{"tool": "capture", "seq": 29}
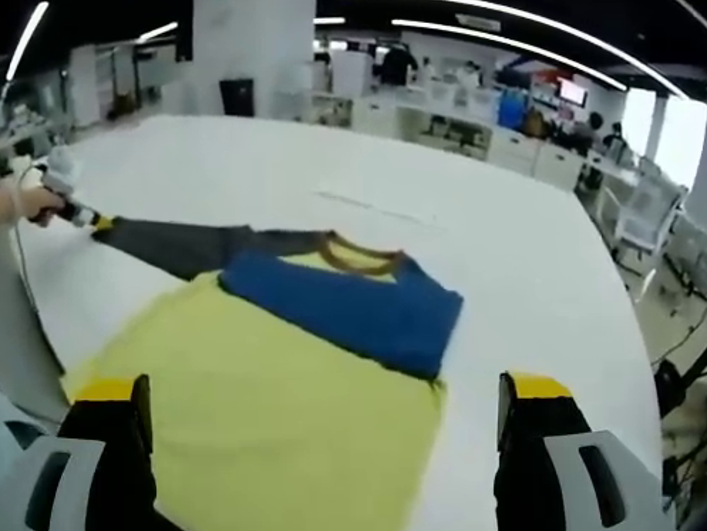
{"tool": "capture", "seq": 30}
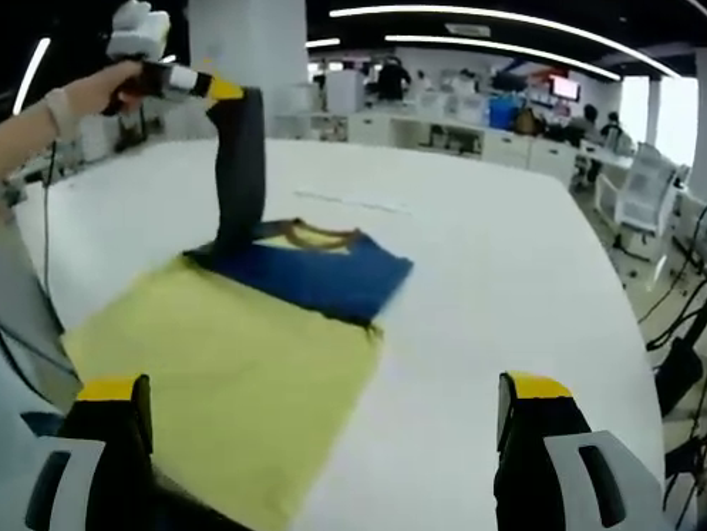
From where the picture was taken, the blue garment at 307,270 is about 423 millimetres away.
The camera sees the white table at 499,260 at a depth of 461 millimetres.
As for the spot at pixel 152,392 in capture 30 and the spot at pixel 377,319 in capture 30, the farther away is the spot at pixel 377,319 in capture 30.
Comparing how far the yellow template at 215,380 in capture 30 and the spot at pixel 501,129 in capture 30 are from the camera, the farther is the spot at pixel 501,129 in capture 30.
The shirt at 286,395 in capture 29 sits 271 millimetres from the camera.
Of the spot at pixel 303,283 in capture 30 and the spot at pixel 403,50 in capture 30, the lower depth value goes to the spot at pixel 303,283 in capture 30.
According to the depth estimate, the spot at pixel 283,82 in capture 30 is 2831 millimetres from the camera.
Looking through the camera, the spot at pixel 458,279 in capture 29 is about 447 millimetres away.
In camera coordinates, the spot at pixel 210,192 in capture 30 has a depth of 732 millimetres.
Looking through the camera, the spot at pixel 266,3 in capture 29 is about 1979 millimetres away.
